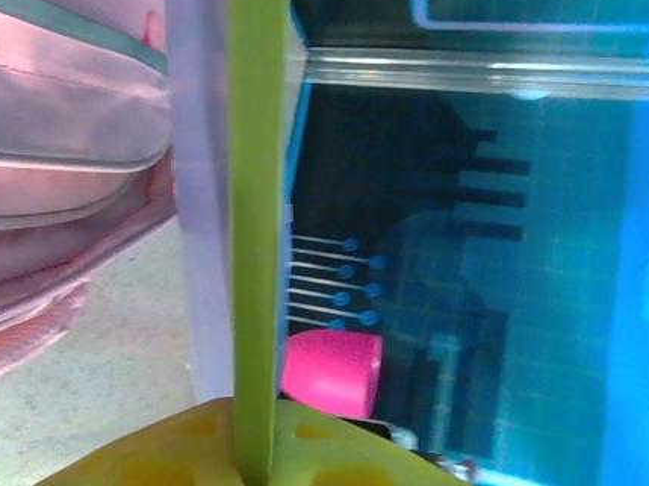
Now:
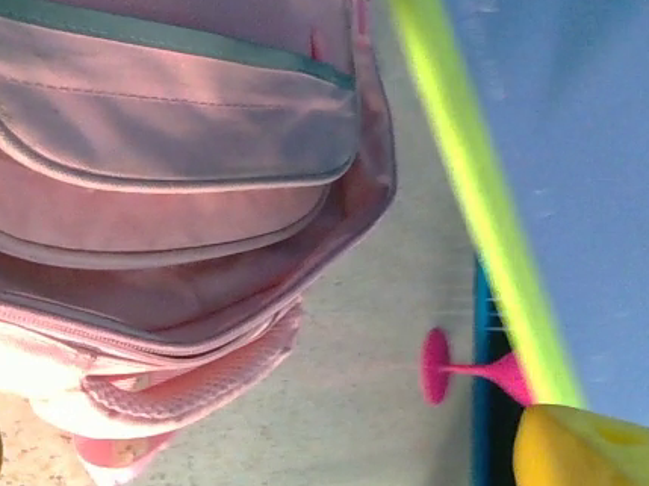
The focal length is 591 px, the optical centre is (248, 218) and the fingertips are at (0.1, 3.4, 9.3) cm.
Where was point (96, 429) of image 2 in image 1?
out of view
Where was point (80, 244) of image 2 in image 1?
out of view
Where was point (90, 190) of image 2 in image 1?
out of view
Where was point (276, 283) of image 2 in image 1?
[65, 262]
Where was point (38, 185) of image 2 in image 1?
out of view
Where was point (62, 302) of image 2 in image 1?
out of view
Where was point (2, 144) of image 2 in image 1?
out of view
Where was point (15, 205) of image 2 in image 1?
out of view
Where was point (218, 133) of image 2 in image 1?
[26, 104]
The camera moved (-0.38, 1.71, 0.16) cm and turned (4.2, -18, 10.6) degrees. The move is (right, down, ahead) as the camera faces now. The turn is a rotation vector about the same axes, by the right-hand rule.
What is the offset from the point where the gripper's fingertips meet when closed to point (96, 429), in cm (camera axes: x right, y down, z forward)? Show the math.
Match in image 1: out of view, so can't triangulate
Estimated depth ~ 21.4 cm
Right of the camera = (x - centre x) * depth / focal length = (96 - 248) * 21.4 / 591 = -5.5 cm
Down from the camera = (y - centre y) * depth / focal length = (429 - 218) * 21.4 / 591 = 7.6 cm
From the fingertips = (right, down, depth) - fingertips = (-5.5, 7.6, 21.4) - (0.1, 3.4, 9.3) = (-5.6, 4.2, 12.1) cm
Between the fingers? no
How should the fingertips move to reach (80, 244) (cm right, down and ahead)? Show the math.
Match in image 1: out of view, so can't triangulate
Estimated depth ~ 21.1 cm
Right of the camera = (x - centre x) * depth / focal length = (80 - 248) * 21.1 / 591 = -6.0 cm
Down from the camera = (y - centre y) * depth / focal length = (244 - 218) * 21.1 / 591 = 0.9 cm
From the fingertips = (right, down, depth) - fingertips = (-6.0, 0.9, 21.1) - (0.1, 3.4, 9.3) = (-6.1, -2.5, 11.8) cm
Between the fingers? no
